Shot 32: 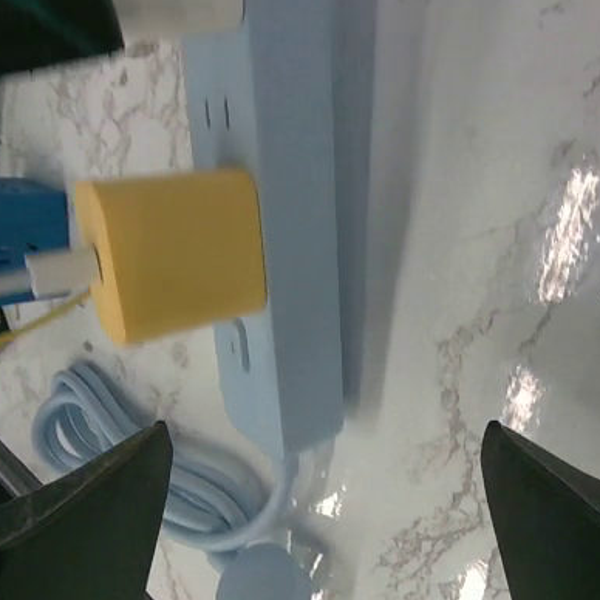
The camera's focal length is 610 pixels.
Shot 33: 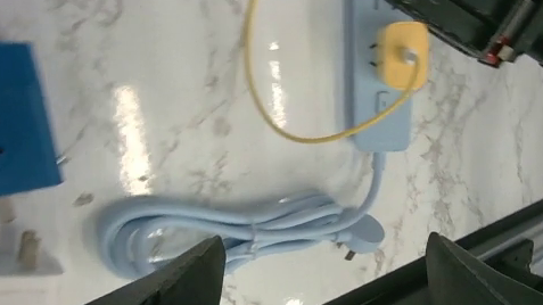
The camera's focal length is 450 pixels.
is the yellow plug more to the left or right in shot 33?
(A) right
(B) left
A
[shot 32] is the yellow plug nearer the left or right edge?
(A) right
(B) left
B
